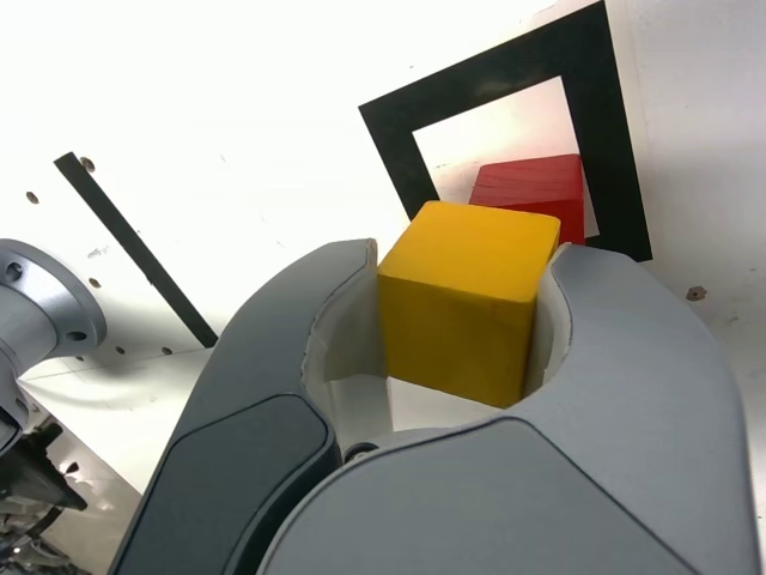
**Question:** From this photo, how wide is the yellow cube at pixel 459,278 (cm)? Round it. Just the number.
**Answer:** 3

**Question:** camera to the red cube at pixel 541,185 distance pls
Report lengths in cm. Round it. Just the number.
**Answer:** 17

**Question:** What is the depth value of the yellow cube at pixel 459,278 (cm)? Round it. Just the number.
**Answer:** 10

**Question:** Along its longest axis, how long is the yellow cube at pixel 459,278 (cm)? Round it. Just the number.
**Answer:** 5

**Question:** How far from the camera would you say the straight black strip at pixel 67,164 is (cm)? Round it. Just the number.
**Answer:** 27

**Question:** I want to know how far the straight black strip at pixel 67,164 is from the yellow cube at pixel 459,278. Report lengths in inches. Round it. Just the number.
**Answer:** 11

